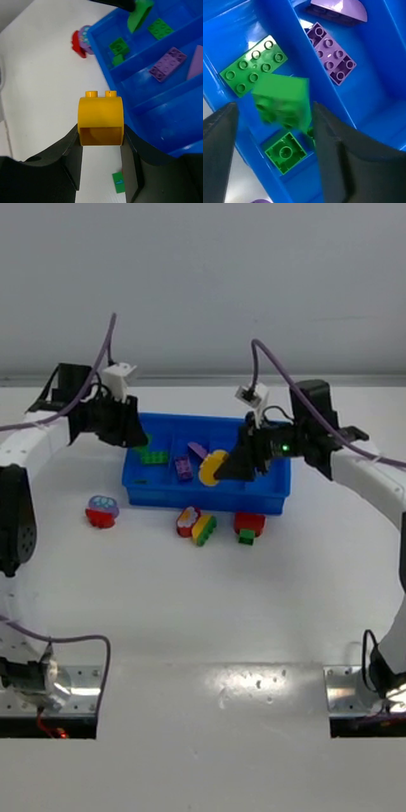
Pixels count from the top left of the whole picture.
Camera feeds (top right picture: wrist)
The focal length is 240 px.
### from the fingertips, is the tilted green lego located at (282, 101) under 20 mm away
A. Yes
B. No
A

